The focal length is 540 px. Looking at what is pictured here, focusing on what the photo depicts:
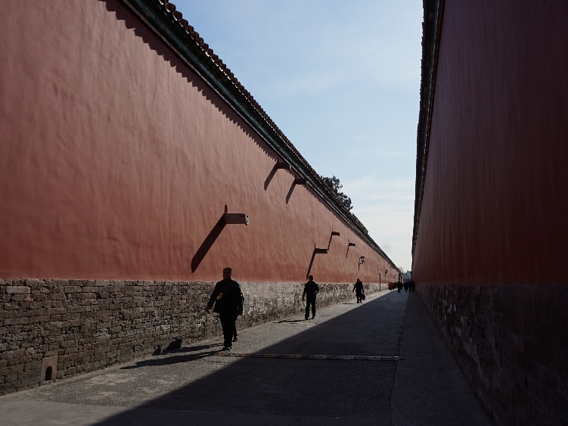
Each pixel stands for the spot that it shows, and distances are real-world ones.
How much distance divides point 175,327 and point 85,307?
241 cm

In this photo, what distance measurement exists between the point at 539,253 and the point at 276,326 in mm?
10665

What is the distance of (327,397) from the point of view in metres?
5.48

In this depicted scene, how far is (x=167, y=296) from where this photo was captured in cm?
879

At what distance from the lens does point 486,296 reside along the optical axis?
176 inches

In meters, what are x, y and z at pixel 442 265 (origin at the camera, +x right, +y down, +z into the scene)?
(3.24, 1.06, 10.86)

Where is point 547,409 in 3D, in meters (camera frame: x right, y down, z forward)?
(1.30, 0.97, 2.63)

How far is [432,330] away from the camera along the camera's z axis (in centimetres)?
1198

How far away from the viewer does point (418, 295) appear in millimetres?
33532

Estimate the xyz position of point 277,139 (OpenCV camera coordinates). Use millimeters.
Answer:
(-172, -2119, 15431)

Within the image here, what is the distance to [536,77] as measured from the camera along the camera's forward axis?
2.72 m

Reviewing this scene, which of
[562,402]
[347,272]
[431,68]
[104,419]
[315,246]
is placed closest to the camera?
[562,402]

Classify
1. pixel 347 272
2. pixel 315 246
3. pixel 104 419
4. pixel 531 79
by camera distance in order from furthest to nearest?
pixel 347 272 → pixel 315 246 → pixel 104 419 → pixel 531 79

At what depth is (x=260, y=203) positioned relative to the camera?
1412 cm

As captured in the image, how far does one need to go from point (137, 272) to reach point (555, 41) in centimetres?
681

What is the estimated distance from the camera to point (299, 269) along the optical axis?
18.2 m

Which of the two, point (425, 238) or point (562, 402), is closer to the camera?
point (562, 402)

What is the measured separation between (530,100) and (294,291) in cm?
1453

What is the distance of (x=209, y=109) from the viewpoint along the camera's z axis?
35.7 feet

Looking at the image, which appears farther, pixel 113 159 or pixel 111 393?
pixel 113 159

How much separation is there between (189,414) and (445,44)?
6421 millimetres

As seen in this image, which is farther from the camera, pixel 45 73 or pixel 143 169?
pixel 143 169

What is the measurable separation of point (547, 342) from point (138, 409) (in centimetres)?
379
